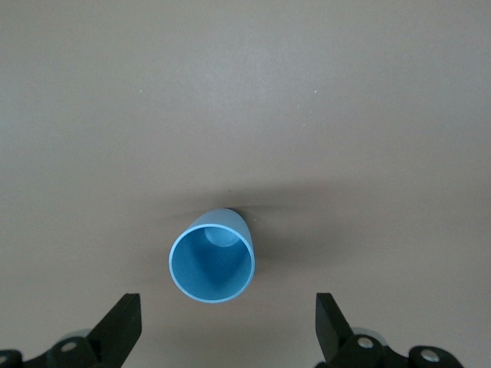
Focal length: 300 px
the blue cup z distance from camera: 332 millimetres
hand lateral shift for the blue cup: left by 30 millimetres
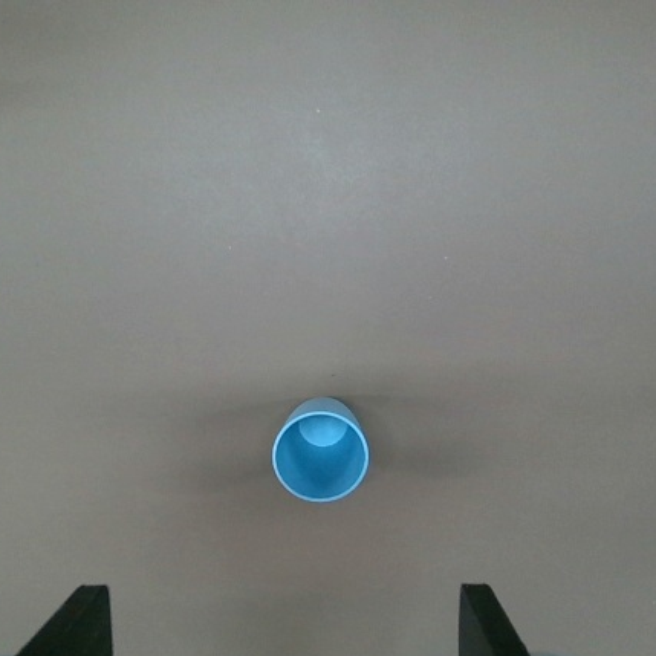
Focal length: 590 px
the blue cup z distance from camera: 578 millimetres
hand lateral shift for the blue cup: right by 7 millimetres
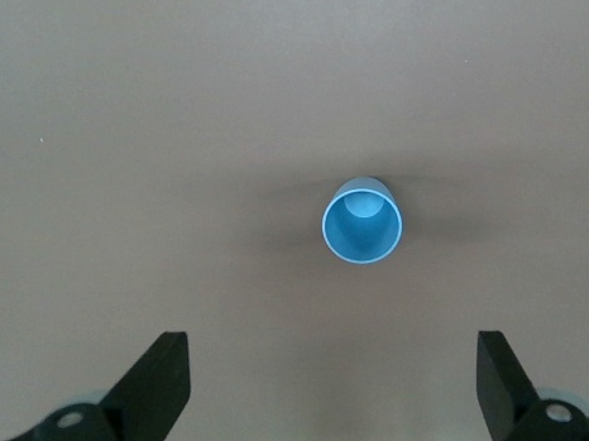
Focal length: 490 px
the blue cup z distance from camera: 576 millimetres
hand lateral shift for the blue cup: right by 7 millimetres
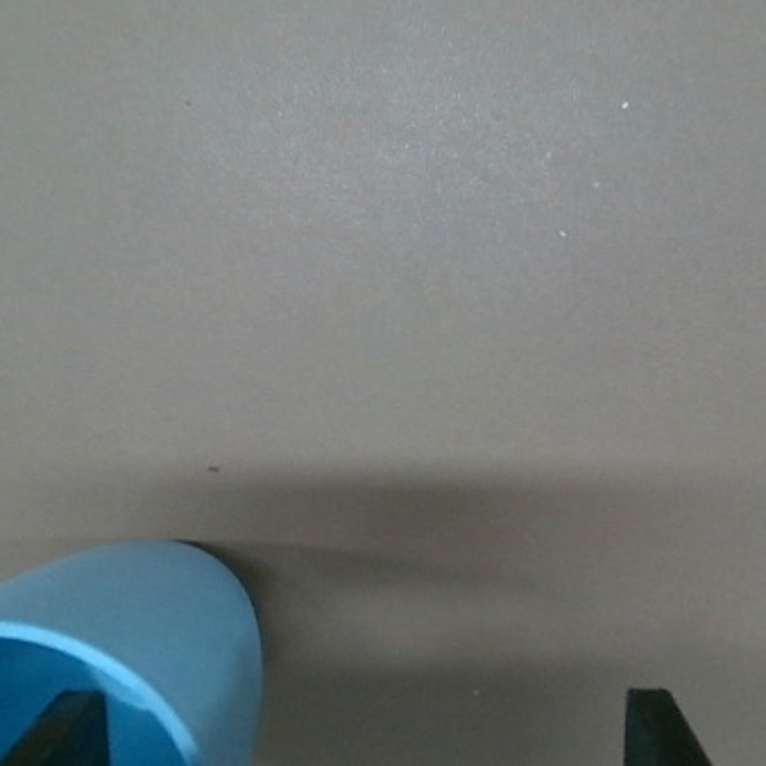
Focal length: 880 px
the blue cup z distance from camera: 175 millimetres
hand lateral shift for the blue cup: left by 45 millimetres
